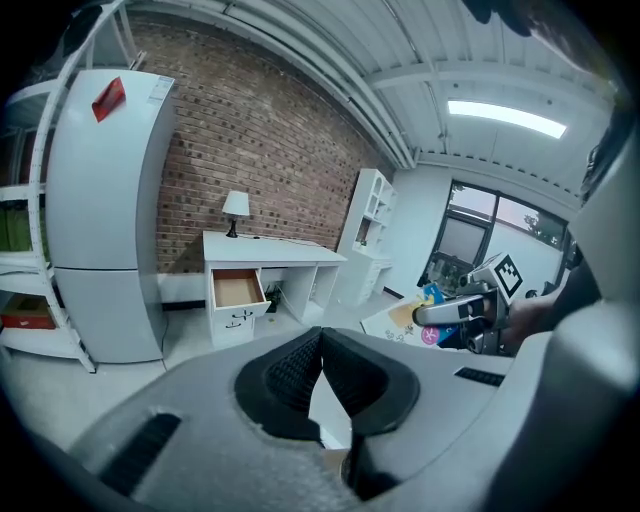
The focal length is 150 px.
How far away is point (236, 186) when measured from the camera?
1.157 meters

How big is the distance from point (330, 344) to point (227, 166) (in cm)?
145.7

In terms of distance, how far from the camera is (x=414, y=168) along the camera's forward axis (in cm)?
260.5

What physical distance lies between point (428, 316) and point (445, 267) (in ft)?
10.944

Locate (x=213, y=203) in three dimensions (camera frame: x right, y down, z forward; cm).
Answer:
(-89.4, -41.3, 107.9)

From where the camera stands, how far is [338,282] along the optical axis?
2.241 metres

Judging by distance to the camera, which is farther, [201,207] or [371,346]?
[201,207]

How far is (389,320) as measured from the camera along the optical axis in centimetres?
19.9

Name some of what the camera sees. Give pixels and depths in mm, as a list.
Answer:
- drawer (238, 291): 913 mm

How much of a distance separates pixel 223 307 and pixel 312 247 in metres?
1.122

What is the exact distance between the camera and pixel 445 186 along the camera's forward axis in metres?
2.265

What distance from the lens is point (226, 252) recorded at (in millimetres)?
829

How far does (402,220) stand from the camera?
2.753 meters

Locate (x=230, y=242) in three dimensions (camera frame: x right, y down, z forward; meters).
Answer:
(-0.665, -0.076, 1.022)

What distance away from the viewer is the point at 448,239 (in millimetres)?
2529

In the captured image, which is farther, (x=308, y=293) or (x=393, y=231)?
(x=393, y=231)

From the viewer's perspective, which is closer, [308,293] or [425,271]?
[308,293]

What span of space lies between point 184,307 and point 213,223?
0.840 m
